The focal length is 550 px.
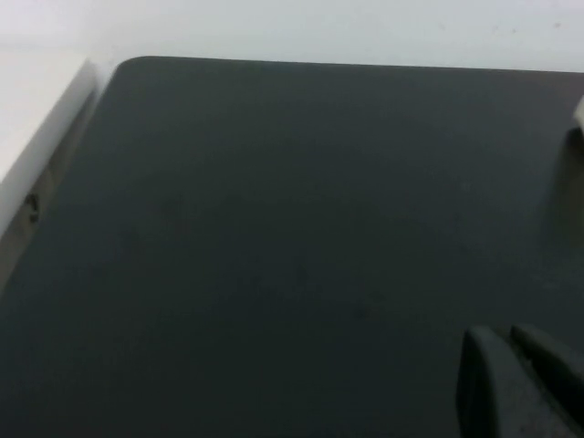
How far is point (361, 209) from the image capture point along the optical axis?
382 millimetres

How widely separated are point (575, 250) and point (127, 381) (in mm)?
285

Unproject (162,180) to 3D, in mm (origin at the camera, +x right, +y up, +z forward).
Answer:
(-91, 33, 398)

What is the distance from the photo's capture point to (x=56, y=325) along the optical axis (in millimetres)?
296

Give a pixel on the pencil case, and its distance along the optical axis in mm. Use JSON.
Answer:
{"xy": [578, 114], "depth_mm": 479}

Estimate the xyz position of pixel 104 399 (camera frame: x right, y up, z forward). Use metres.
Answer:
(-0.087, -0.082, 0.264)

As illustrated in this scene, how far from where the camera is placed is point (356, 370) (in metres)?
0.282

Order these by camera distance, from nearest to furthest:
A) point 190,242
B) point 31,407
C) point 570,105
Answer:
point 31,407 < point 190,242 < point 570,105

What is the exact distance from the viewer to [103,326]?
29.6cm

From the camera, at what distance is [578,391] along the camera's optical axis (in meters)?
0.087

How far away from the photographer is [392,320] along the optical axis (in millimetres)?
307

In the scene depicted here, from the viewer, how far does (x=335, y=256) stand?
0.344 metres

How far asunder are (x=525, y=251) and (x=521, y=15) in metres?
0.313

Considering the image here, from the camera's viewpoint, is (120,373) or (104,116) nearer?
(120,373)

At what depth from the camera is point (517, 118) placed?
0.488 metres

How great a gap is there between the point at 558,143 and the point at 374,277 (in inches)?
9.26

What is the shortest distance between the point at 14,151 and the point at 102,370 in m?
0.213

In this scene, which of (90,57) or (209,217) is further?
(90,57)
